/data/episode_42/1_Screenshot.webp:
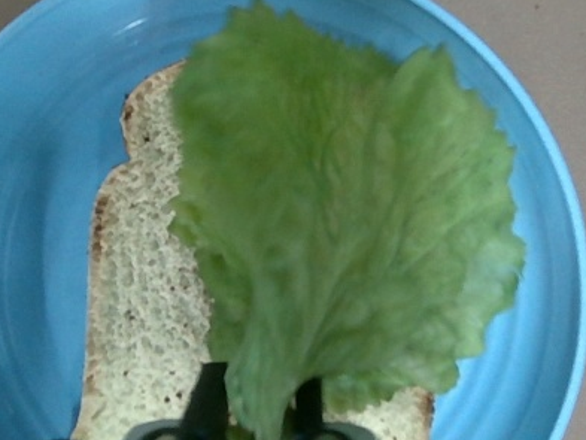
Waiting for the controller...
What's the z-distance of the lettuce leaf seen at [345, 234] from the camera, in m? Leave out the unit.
0.132
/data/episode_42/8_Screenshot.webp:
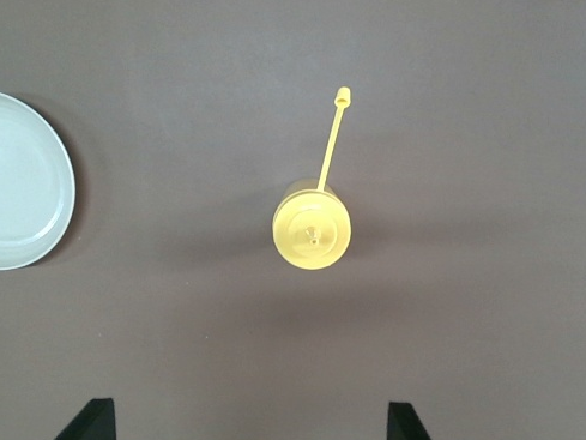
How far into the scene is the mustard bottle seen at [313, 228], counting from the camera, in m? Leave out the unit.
0.357
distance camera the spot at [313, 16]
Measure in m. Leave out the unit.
0.496
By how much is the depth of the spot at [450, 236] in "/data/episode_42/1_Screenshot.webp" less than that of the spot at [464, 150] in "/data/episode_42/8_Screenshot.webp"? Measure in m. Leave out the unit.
0.377
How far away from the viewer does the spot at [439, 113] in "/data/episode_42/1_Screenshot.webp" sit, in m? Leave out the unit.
0.132
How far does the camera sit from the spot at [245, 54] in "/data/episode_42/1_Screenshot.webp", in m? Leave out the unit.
0.132
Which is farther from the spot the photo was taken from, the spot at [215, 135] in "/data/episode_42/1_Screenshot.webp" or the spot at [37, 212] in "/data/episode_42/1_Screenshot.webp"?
spot at [37, 212] in "/data/episode_42/1_Screenshot.webp"
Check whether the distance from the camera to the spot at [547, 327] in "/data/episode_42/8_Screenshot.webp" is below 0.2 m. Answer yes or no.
No.
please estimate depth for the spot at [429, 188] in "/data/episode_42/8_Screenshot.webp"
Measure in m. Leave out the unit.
0.521
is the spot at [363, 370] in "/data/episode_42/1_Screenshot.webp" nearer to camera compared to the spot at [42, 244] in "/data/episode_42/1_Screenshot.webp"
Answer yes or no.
Yes.
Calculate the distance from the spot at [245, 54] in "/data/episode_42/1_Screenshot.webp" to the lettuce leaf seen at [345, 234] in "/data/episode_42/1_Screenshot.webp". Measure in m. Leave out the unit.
0.047
